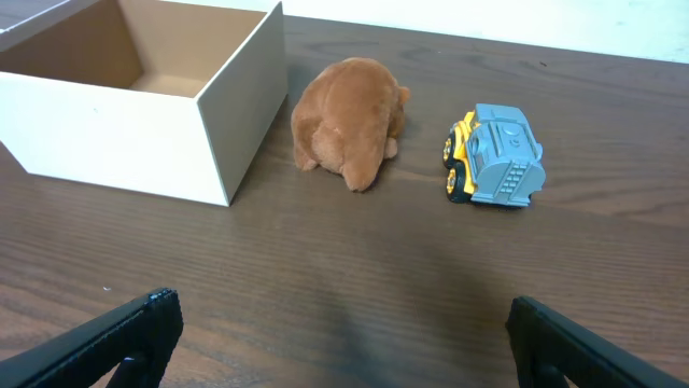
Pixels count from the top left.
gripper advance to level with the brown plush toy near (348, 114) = 20.1 cm
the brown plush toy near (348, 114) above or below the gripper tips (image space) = above
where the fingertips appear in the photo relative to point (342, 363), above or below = above
